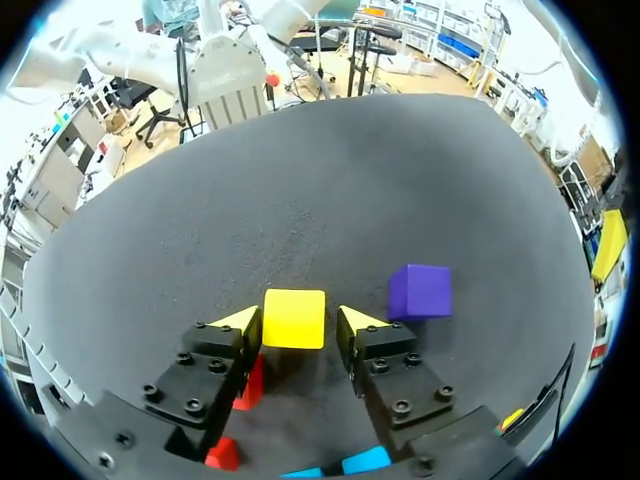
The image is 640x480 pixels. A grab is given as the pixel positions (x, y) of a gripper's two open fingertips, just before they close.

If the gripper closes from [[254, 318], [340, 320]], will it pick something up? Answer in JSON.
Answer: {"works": true}

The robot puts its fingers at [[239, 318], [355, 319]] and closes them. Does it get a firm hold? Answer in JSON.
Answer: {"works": true}

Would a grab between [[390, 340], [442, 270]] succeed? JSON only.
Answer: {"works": true}

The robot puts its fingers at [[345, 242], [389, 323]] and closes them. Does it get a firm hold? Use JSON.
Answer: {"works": false, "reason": "finger_hits_object"}

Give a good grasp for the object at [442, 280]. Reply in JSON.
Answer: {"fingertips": [[368, 324], [440, 263]]}

